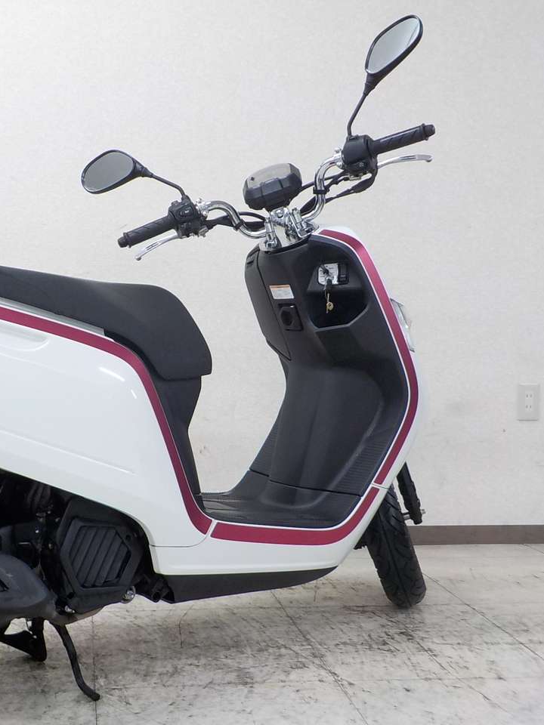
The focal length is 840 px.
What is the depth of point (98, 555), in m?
1.522
